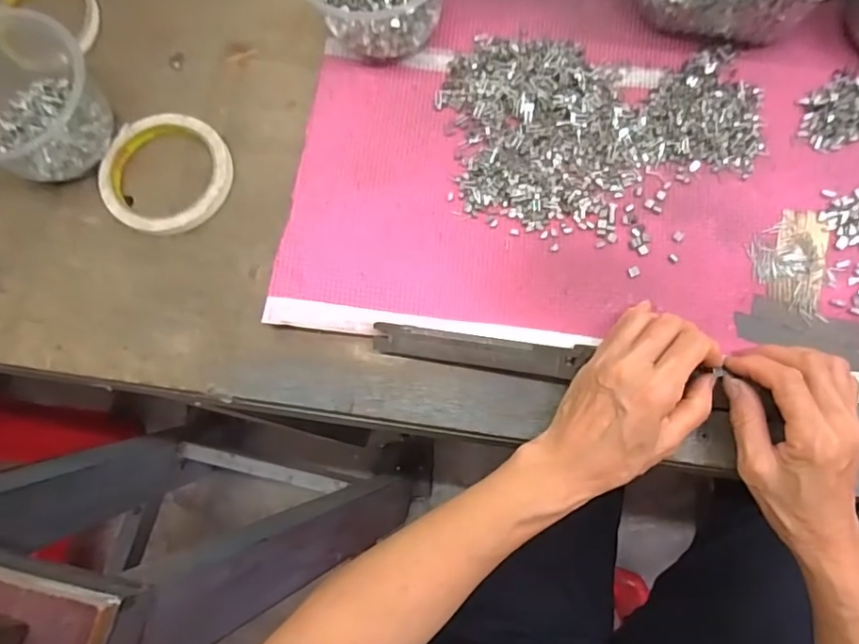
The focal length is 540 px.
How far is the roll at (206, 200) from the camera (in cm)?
41.8
